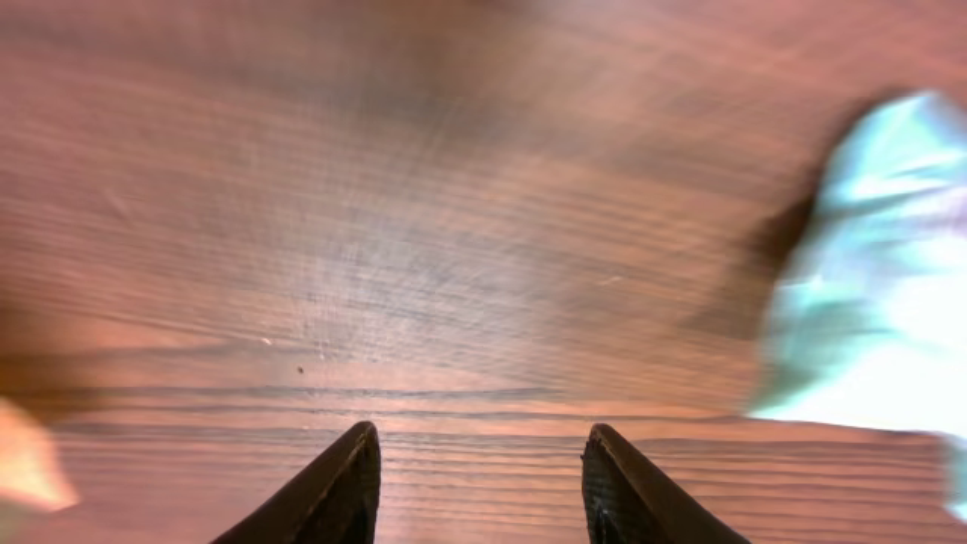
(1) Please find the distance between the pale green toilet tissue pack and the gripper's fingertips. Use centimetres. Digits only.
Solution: 14.3
